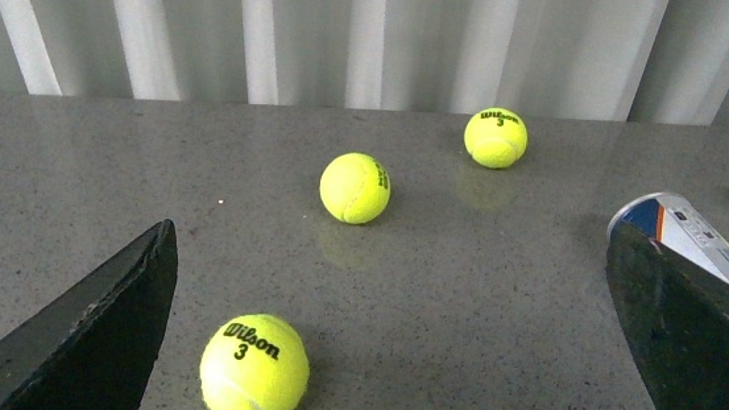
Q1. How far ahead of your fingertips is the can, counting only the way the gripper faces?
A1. Roughly 23.2 cm.

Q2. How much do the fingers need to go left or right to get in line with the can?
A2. Something like 23.7 cm to the right.

